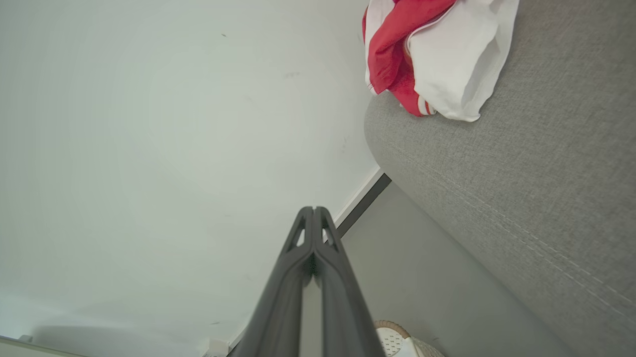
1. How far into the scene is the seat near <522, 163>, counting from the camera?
around 16.7 cm
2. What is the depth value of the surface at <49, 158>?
around 57.2 cm
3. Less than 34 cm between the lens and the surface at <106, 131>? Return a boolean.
false
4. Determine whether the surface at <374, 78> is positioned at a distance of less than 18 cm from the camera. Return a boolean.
false
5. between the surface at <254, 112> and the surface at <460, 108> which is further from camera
the surface at <254, 112>
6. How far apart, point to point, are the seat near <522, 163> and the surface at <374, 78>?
around 18.4 cm
